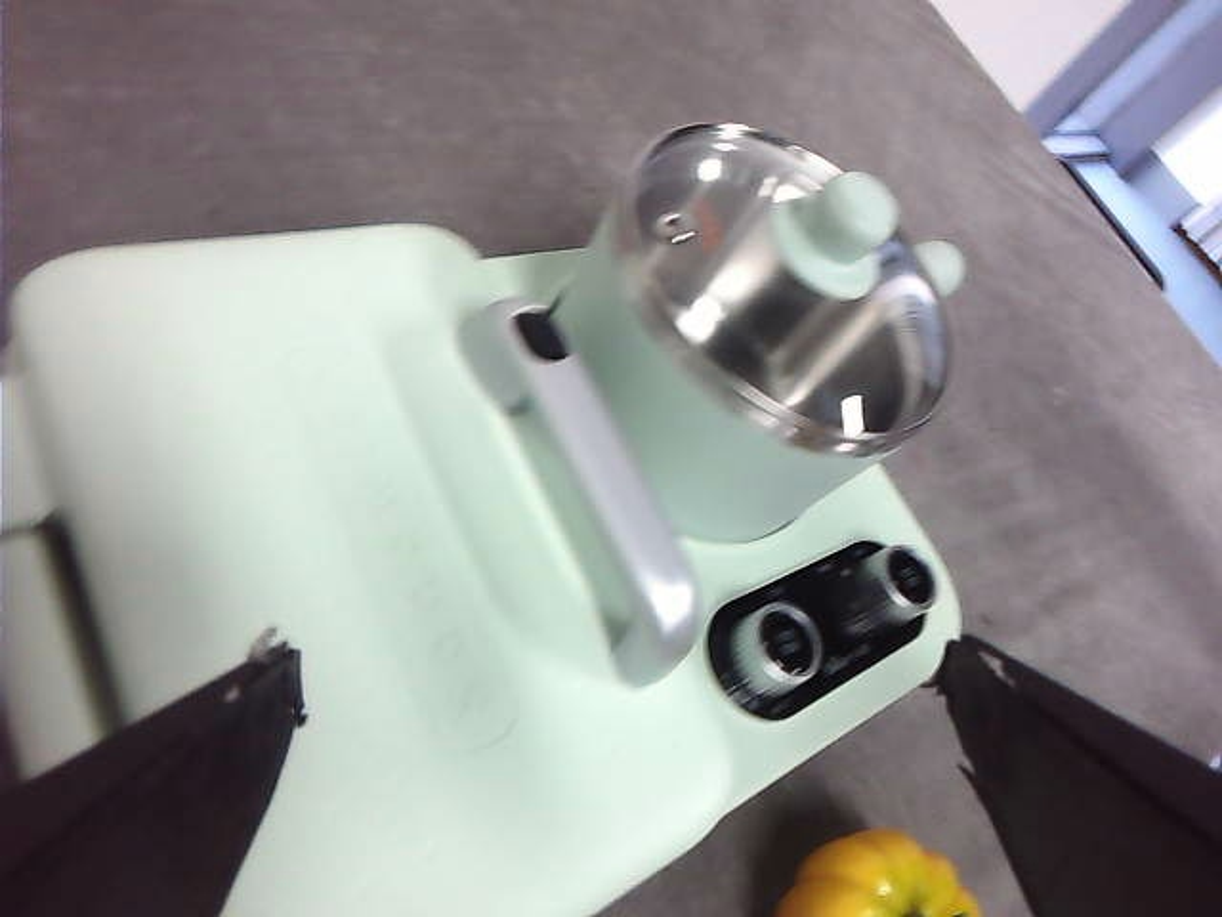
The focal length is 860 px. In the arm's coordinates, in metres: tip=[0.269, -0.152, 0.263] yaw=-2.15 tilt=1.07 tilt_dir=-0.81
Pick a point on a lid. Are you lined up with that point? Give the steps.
Lid: at (783, 287)
Where the gripper would land, going straight down: (413, 894)
Error right in the image ≈ 0.093 m
Error up in the image ≈ 0.197 m
Image right, in the arm's axes = (cos(yaw), sin(yaw)) = (cos(-2.15), sin(-2.15)) = (-0.547, -0.837)
Image up, in the arm's axes = (-sin(yaw), cos(yaw)) = (0.837, -0.547)
Move = error right * image right + error up * image up = 0.093 * (-0.547, -0.837) + 0.197 * (0.837, -0.547) = (0.114, -0.186) m
New position = tip + move = (0.269, -0.152) + (0.114, -0.186) = (0.383, -0.338) m
Length of the move = sqrt(0.114^2 + (-0.186)^2) = 0.218 m
Lined up (within 0.02 m)? 0.218 >= 0.02, so no
